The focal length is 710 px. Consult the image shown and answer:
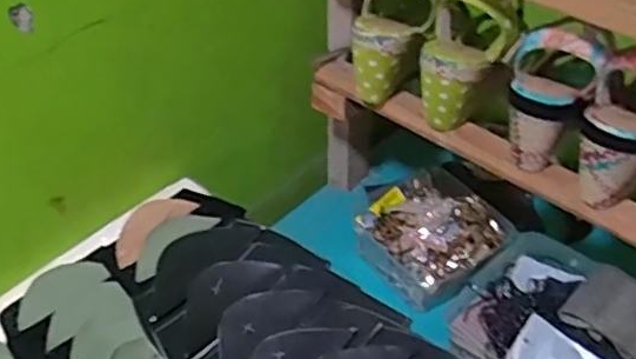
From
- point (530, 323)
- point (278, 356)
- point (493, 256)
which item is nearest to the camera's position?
point (278, 356)

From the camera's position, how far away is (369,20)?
2.357 feet

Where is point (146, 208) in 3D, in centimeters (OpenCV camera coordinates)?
(-19.4, 3.3, 79.8)

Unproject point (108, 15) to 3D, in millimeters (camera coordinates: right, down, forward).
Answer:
(-199, -155, 675)

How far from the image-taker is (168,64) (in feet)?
2.54

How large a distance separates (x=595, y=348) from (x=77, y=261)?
0.55 meters

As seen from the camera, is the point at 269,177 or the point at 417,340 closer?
the point at 417,340

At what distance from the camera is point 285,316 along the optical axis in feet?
2.25

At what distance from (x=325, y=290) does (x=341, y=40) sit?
1.067 feet

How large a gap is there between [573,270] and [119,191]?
0.55 meters

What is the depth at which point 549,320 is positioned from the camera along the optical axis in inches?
30.02

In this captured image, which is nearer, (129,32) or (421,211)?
(129,32)

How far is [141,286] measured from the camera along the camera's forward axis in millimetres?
726

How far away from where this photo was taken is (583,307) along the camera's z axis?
0.77 metres

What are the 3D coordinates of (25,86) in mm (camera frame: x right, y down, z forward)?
(-261, -83, 631)

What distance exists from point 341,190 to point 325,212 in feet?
0.14

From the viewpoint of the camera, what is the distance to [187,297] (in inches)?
27.69

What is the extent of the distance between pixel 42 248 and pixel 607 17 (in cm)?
57.4

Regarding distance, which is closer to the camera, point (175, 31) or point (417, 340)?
point (417, 340)

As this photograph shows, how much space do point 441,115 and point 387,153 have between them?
311 millimetres

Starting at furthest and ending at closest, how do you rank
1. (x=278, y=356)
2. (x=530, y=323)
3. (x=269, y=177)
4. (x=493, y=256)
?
(x=269, y=177), (x=493, y=256), (x=530, y=323), (x=278, y=356)

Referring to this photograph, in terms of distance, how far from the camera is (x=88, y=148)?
2.344ft

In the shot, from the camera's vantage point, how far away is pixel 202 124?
2.759 feet
